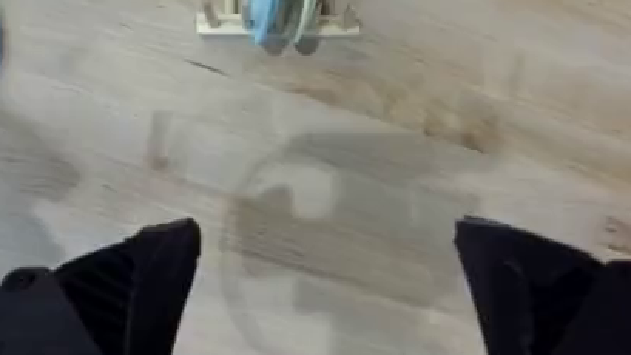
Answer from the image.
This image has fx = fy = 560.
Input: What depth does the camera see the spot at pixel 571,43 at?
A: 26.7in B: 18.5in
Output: B
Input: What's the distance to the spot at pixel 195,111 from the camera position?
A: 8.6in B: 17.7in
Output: B
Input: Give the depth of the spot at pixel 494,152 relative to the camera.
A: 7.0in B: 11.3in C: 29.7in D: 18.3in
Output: D
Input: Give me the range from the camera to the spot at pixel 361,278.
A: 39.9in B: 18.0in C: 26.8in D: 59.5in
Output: B
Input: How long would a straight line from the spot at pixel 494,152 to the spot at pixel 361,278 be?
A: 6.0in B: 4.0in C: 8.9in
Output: A
